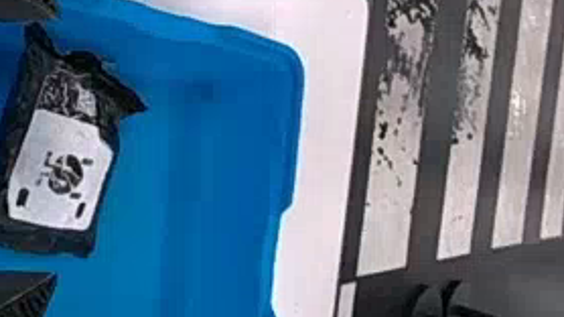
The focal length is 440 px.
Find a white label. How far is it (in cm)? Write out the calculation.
Position in the image: (65, 155)
Opposite edges: (43, 224), (78, 120)
Span in pixels = √((78 − 43)² + (224 − 120)²) = 110 px
True span ≈ 6.5 cm
Distance from the camera = focal length × true span ÷ span in pixels = 440 × 6.5 ÷ 110 = 26.0 cm
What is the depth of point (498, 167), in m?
2.713
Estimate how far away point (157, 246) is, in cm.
35.2
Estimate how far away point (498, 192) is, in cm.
275.0
